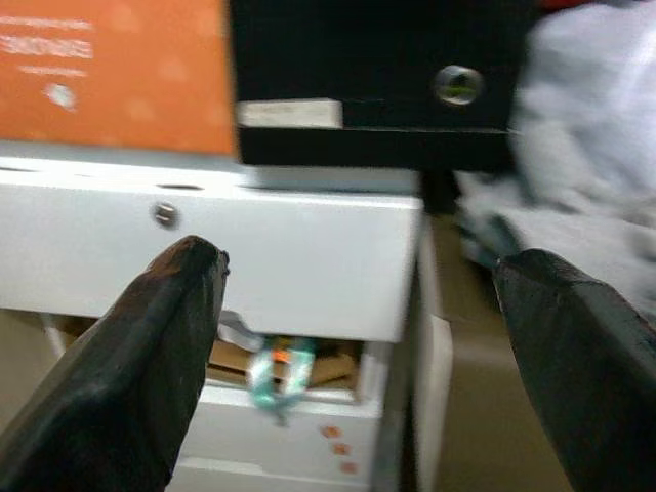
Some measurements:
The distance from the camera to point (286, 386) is 47.7 centimetres.
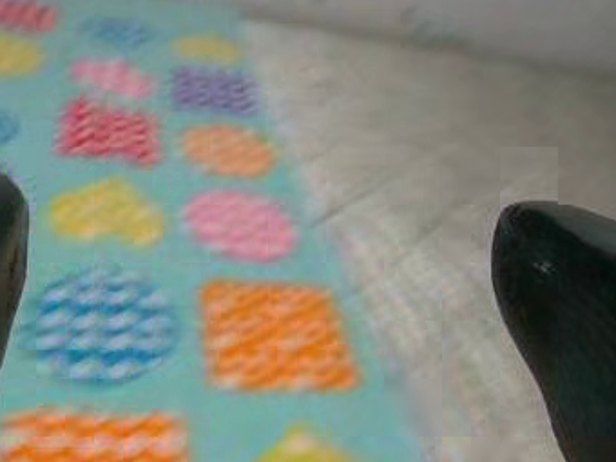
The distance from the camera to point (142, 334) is 62.2 centimetres.
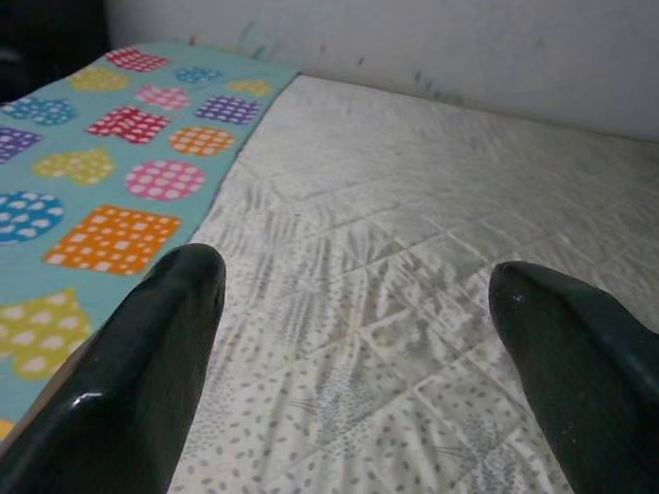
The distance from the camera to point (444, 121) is 113.4 centimetres.
